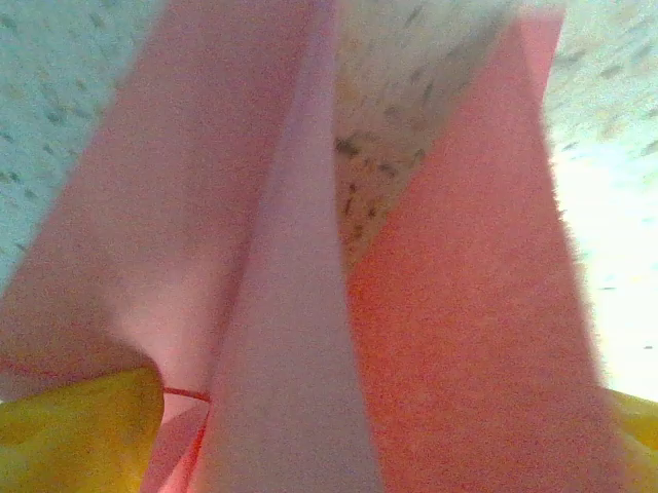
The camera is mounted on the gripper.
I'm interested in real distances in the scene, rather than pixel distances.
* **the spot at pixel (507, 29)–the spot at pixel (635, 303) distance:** 7 cm
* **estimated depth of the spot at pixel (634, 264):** 9 cm
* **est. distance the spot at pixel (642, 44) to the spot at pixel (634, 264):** 5 cm
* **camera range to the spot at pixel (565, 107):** 7 cm
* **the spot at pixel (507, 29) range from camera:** 7 cm
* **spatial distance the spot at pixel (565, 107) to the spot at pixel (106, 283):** 10 cm
